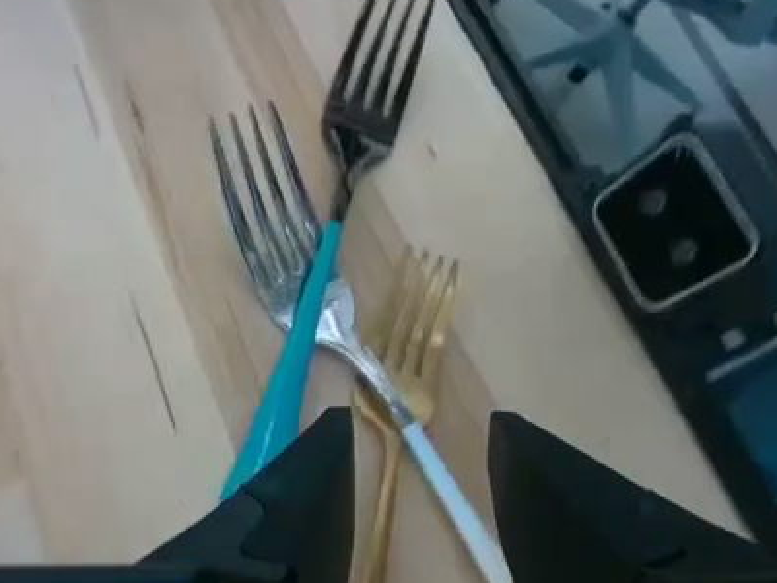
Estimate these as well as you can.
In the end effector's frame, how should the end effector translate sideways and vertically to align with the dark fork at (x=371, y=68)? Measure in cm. left 0.9 cm and up 6.5 cm
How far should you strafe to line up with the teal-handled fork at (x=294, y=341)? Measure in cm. left 3.0 cm
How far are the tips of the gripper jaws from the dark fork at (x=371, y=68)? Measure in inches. 6.1 in
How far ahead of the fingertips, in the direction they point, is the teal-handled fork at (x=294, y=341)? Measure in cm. 6.1 cm
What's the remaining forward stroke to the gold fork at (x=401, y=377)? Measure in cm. 6.7 cm
